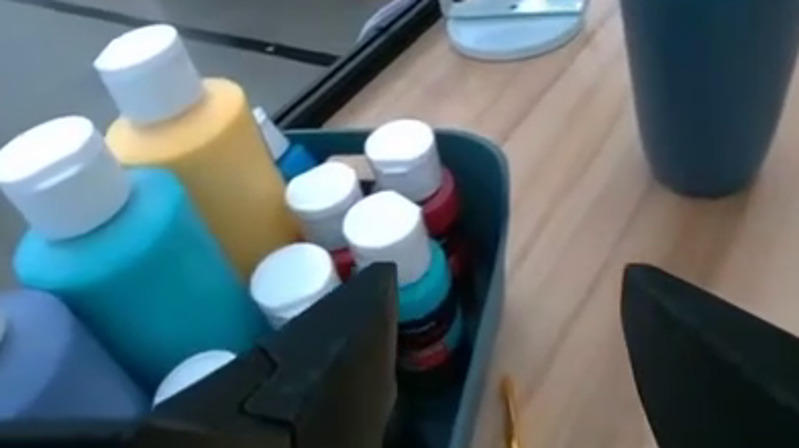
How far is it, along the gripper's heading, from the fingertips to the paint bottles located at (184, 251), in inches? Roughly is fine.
Roughly 3 inches
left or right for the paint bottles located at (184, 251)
Left
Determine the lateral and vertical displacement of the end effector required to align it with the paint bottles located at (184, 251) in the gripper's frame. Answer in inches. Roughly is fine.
3 inches left, 1 inch down
